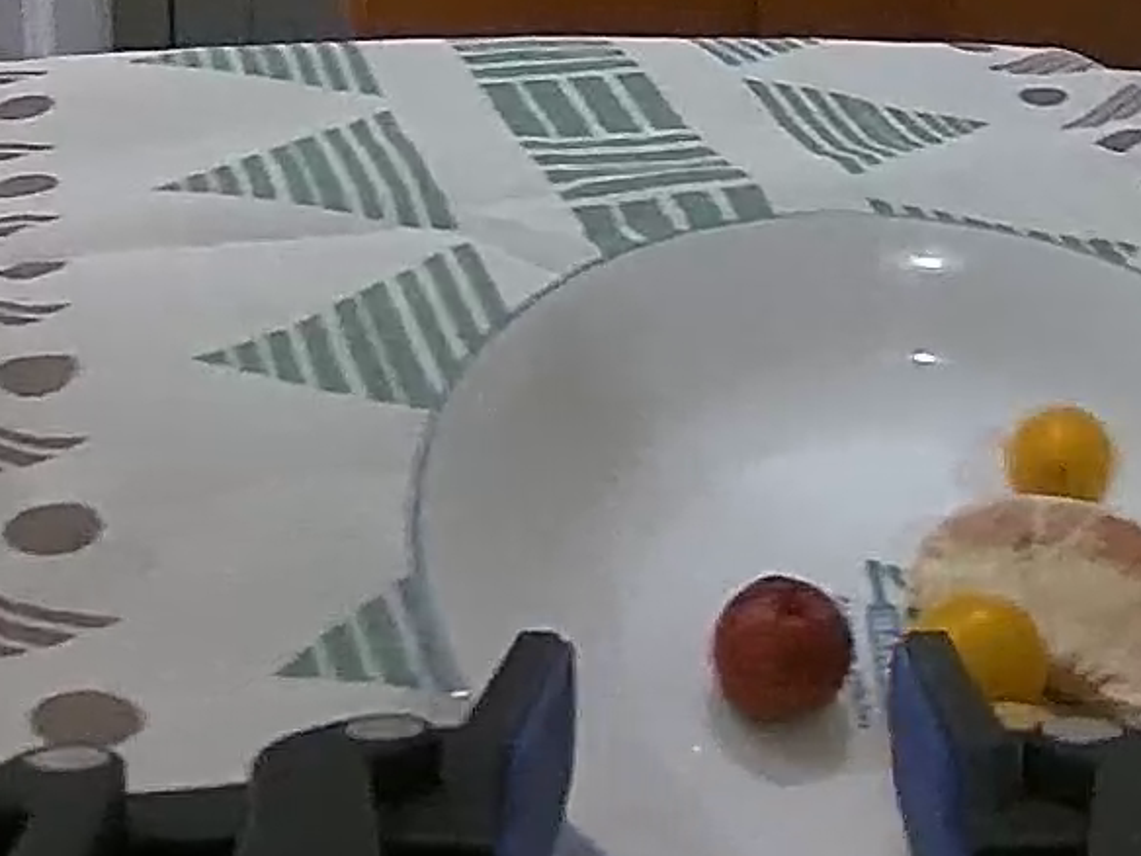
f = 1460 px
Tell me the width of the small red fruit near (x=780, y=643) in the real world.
The small red fruit near (x=780, y=643): about 2 centimeters.

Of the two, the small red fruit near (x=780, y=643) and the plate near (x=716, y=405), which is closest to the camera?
It looks like the small red fruit is nearer.

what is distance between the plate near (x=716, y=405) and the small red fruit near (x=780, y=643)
About 7 centimeters, straight-line.

